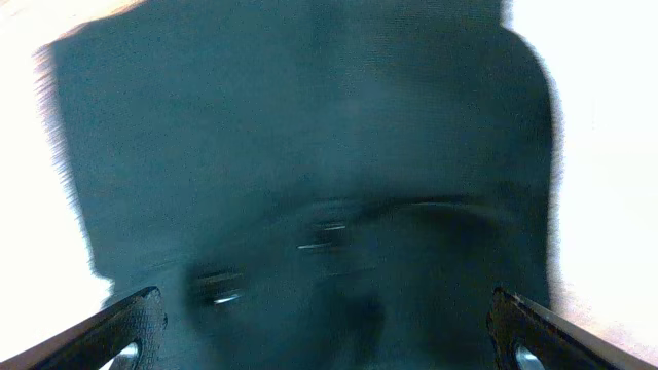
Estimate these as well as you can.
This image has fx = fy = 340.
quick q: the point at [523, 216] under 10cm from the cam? No.
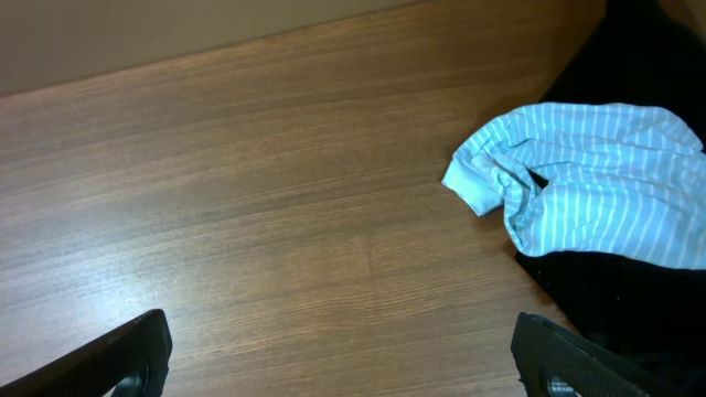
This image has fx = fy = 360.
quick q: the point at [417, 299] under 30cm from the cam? No.
